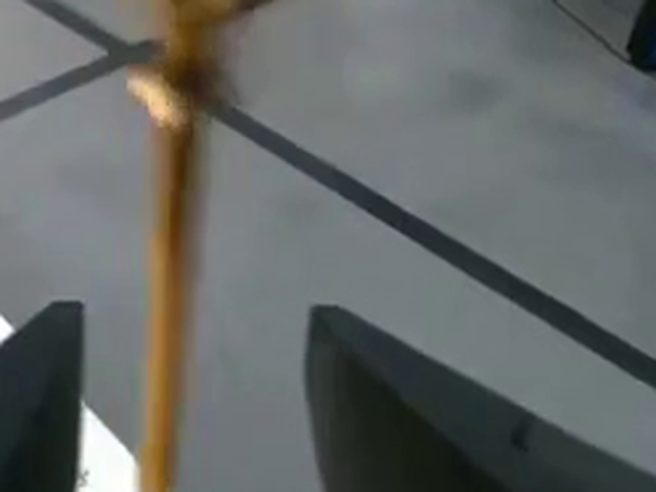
Question: Where along the depth axis is point (448,93), counting from the camera?
Answer: About 227 cm

Question: If you measured straight from point (334,17) to point (326,234) with a ruler, what would you get?
Answer: About 92 cm

Question: How far is point (493,120) away from point (622,70)?
Answer: About 48 cm

Question: Need depth of point (519,374) from the camera.
Answer: About 162 cm

Question: Estimate the distance that separates point (70,445) and point (448,93).
Answer: About 224 cm

Question: depth from camera for point (70,445)
Answer: About 9 cm

Question: What's the distance from my viewpoint to point (493,120)?
Answer: About 220 cm

